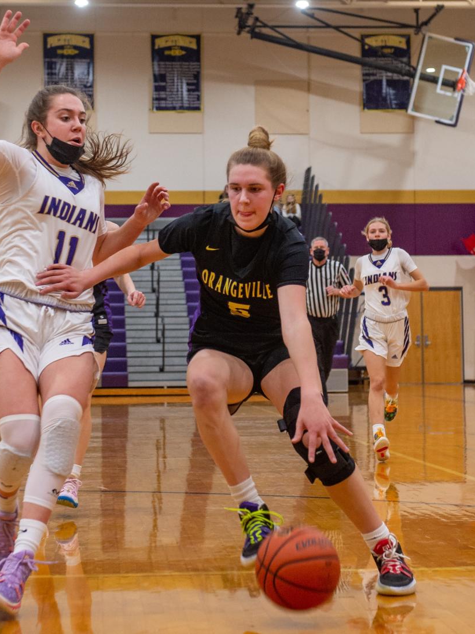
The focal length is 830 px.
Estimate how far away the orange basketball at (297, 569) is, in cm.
276.0
